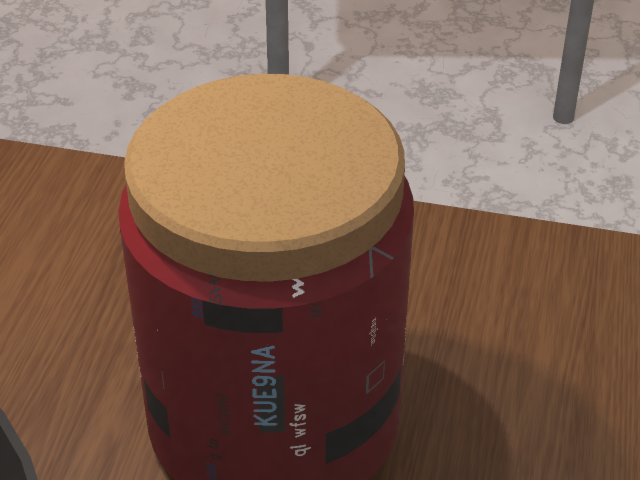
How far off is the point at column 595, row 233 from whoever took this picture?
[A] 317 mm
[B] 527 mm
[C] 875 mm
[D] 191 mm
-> B
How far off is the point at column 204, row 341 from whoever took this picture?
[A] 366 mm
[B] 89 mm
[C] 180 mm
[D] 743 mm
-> A
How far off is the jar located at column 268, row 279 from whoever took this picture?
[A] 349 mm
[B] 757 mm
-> A
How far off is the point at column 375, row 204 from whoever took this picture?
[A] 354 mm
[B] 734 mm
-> A
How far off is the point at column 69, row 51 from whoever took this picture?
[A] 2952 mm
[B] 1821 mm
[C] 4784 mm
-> B
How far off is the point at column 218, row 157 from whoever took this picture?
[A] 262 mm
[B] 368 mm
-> B
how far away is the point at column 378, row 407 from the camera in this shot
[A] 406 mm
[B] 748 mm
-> A
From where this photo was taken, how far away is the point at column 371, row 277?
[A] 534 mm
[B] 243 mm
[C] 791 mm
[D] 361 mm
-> D
